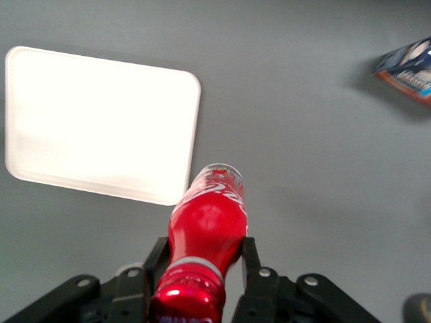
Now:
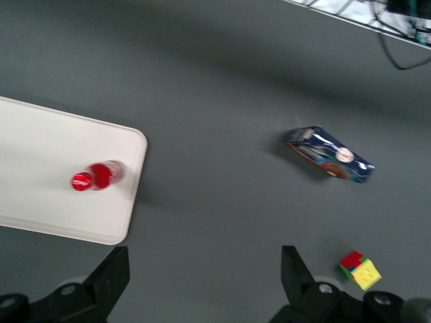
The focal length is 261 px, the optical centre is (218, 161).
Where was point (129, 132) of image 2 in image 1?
[179, 76]
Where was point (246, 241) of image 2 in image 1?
[323, 199]
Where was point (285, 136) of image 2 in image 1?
[375, 64]
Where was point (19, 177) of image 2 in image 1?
[73, 136]
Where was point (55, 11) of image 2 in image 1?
out of view
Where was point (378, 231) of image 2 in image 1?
out of view
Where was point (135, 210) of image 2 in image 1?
[193, 166]
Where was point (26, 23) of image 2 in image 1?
out of view
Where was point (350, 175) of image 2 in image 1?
out of view
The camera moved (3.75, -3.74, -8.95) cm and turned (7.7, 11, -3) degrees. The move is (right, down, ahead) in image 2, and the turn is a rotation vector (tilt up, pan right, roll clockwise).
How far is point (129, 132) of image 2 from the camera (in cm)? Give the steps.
Match in image 1: (179, 76)
Lens distortion: small
With the camera's turn undone = (179, 76) rotated by (-7.7, -11, 3) degrees = (132, 107)
Shift in y = 107 − 132 = -25 px
Pixels from centre = 107 − 161 = -54 px
Depth = (focal length × move down − pixels from centre × move ahead) / shift = (261 × (-3.74) − (-54) × (-8.95)) / (-25) = (-976.14 − 483.3) / (-25) = -1459.44 / (-25) = 58.4 cm
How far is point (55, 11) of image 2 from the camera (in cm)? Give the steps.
Match in image 1: out of view, so can't triangulate
Estimated depth ≈ 55.5 cm
